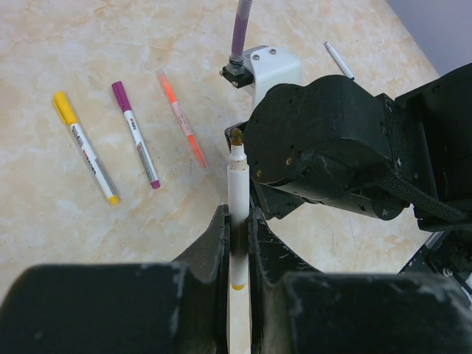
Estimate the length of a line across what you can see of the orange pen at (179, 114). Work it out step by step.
Physical size ~ 14.3 cm
Opposite edges: (160, 72), (205, 168)
Size in pixels = sqrt((205 - 160)**2 + (168 - 72)**2) = 106 px
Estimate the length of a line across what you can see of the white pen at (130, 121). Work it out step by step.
Physical size ~ 13.9 cm
Opposite edges: (115, 82), (156, 188)
Size in pixels = sqrt((156 - 115)**2 + (188 - 82)**2) = 114 px
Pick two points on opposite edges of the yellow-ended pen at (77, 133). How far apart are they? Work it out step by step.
Physical size ~ 14.1 cm
Opposite edges: (56, 93), (115, 203)
Size in pixels = sqrt((115 - 56)**2 + (203 - 93)**2) = 125 px
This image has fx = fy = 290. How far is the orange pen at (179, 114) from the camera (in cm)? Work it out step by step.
Depth = focal length * physical size / size in pixels = 290 * 14.3 / 106 = 39.1 cm
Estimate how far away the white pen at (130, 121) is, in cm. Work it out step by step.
Depth = focal length * physical size / size in pixels = 290 * 13.9 / 114 = 35.4 cm
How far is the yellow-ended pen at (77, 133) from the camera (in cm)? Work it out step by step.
Depth = focal length * physical size / size in pixels = 290 * 14.1 / 125 = 32.7 cm
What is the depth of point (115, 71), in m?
0.360
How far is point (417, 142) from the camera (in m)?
0.168
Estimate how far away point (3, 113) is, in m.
0.301
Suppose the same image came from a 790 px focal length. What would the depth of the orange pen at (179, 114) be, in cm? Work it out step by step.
Depth = focal length * physical size / size in pixels = 790 * 14.3 / 106 = 106.6 cm
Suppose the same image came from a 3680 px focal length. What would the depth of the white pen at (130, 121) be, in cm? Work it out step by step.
Depth = focal length * physical size / size in pixels = 3680 * 13.9 / 114 = 448.7 cm
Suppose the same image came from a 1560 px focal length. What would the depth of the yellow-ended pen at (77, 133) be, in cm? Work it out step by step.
Depth = focal length * physical size / size in pixels = 1560 * 14.1 / 125 = 176.0 cm
